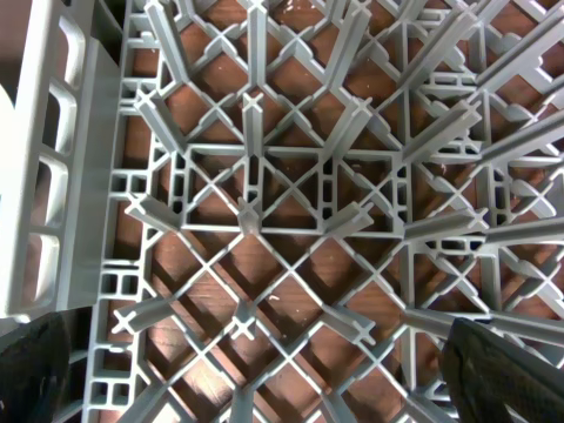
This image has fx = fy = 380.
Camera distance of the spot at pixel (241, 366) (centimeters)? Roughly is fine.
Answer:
The spot at pixel (241, 366) sits about 25 centimeters away.
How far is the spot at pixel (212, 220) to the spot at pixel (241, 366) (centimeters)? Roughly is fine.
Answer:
Looks like 10 centimeters.
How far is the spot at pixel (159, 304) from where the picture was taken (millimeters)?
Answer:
The spot at pixel (159, 304) sits about 202 millimeters away.
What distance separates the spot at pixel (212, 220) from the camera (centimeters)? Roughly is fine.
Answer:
I'd estimate 26 centimeters.
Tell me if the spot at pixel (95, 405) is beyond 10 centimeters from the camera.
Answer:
Yes
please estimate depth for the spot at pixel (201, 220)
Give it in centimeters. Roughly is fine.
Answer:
The depth is 26 centimeters.
